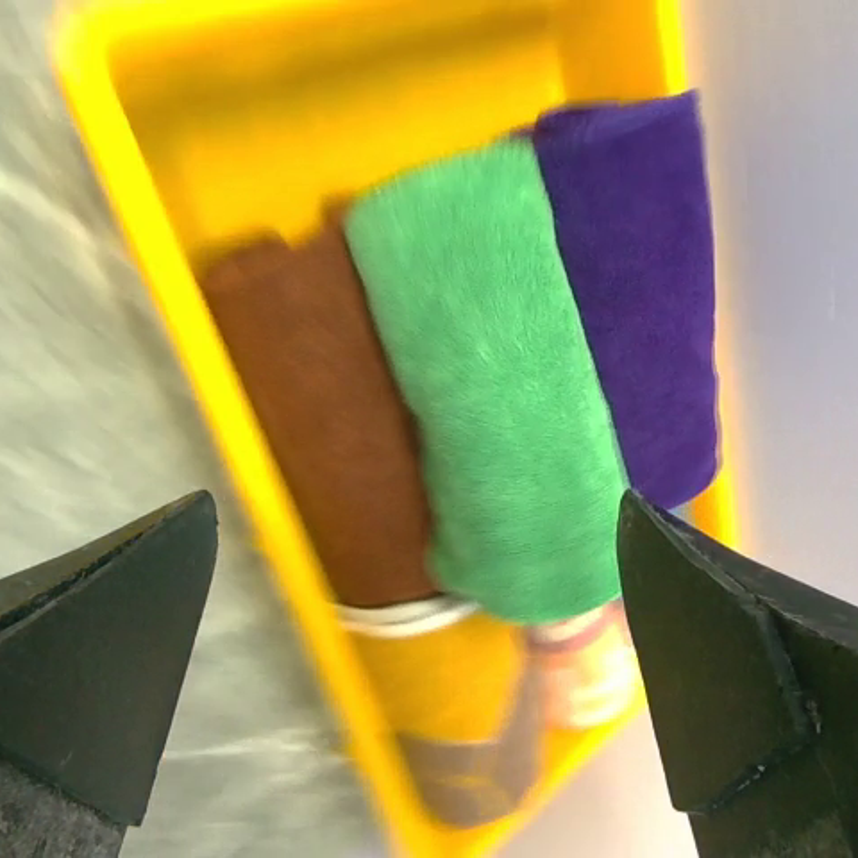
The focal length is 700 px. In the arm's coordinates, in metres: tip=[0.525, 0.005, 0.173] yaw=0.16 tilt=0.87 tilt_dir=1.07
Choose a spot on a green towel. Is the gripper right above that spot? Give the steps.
Green towel: at (453, 240)
Spot straight below the gripper: (246, 427)
Offset right in the image ≈ 0.058 m
Offset up in the image ≈ 0.058 m
Image right, in the arm's axes = (cos(yaw), sin(yaw)) = (cos(0.16), sin(0.16)) = (0.987, 0.159)
Image up, in the arm's axes = (-sin(yaw), cos(yaw)) = (-0.159, 0.987)
Move = offset right × image right + offset up × image up = 0.058 × (0.987, 0.159) + 0.058 × (-0.159, 0.987) = (0.048, 0.066) m
Goal = tip + move = (0.525, 0.005) + (0.048, 0.066) = (0.573, 0.071) m
Length of the move = √(0.048² + 0.066²) = 0.082 m
Lined up (within 0.02 m)? 0.082 ≥ 0.02, so no
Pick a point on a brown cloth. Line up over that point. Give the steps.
Brown cloth: at (290, 308)
Spot straight below the gripper: (246, 427)
Offset right in the image ≈ 0.017 m
Offset up in the image ≈ 0.038 m
Image right, in the arm's axes = (cos(yaw), sin(yaw)) = (cos(0.16), sin(0.16)) = (0.987, 0.159)
Image up, in the arm's axes = (-sin(yaw), cos(yaw)) = (-0.159, 0.987)
Move = offset right × image right + offset up × image up = 0.017 × (0.987, 0.159) + 0.038 × (-0.159, 0.987) = (0.011, 0.040) m
Goal = tip + move = (0.525, 0.005) + (0.011, 0.040) = (0.536, 0.045) m
Length of the move = √(0.011² + 0.040²) = 0.041 m
Lined up already (within 0.02 m)? 0.041 ≥ 0.02, so no
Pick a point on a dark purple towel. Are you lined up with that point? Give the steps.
Dark purple towel: at (624, 170)
Spot straight below the gripper: (246, 427)
Offset right in the image ≈ 0.120 m
Offset up in the image ≈ 0.083 m
Image right, in the arm's axes = (cos(yaw), sin(yaw)) = (cos(0.16), sin(0.16)) = (0.987, 0.159)
Image up, in the arm's axes = (-sin(yaw), cos(yaw)) = (-0.159, 0.987)
Move = offset right × image right + offset up × image up = 0.120 × (0.987, 0.159) + 0.083 × (-0.159, 0.987) = (0.105, 0.101) m
Goal = tip + move = (0.525, 0.005) + (0.105, 0.101) = (0.630, 0.106) m
Length of the move = √(0.105² + 0.101²) = 0.146 m
Lined up (within 0.02 m)? 0.146 ≥ 0.02, so no
